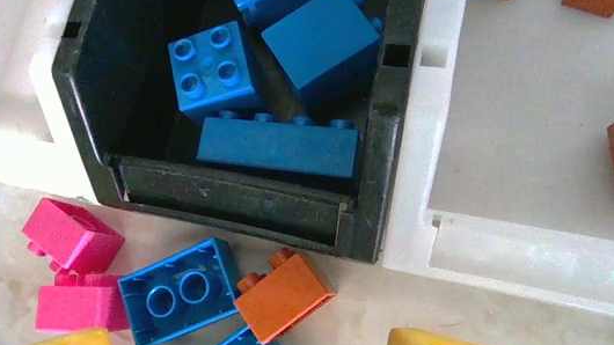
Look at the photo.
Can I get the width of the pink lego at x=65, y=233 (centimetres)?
4.3 centimetres
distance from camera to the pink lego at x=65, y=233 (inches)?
7.9 inches
